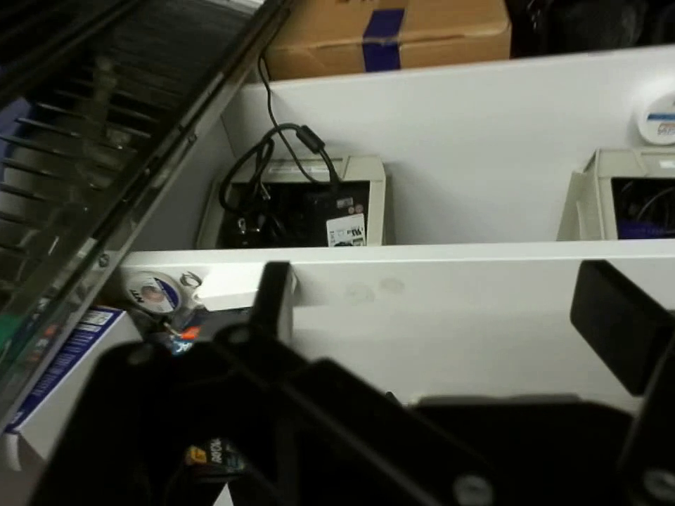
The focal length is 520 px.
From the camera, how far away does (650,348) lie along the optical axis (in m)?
0.123

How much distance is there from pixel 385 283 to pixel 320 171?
272 millimetres

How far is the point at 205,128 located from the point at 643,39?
0.737m

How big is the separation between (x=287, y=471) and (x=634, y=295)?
9.8cm

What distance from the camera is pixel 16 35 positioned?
544mm

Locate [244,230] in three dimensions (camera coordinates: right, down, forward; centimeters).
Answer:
(-10.9, -2.6, 60.9)

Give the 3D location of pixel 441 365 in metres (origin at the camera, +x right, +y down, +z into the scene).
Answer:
(0.094, 0.102, 0.460)

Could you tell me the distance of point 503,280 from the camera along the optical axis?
1.253ft

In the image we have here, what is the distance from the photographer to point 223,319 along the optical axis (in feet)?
1.384

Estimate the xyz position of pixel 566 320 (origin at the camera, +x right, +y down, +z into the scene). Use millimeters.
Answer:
(179, 53, 399)

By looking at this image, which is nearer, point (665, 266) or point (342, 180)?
point (665, 266)

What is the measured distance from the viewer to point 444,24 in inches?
28.80

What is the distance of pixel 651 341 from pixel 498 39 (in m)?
0.672

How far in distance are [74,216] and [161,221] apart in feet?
0.368

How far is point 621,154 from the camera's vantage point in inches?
24.93

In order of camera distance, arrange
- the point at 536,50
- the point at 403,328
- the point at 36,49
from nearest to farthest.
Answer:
the point at 403,328, the point at 36,49, the point at 536,50

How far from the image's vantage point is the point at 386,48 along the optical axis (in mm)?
723

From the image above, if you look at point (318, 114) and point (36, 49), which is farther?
point (318, 114)

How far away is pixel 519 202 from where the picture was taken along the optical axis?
73.1 cm

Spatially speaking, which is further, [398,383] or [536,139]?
[536,139]

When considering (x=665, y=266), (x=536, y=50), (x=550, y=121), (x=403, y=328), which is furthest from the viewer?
(x=536, y=50)

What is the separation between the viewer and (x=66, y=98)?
1.670 ft

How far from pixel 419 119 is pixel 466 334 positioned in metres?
0.349
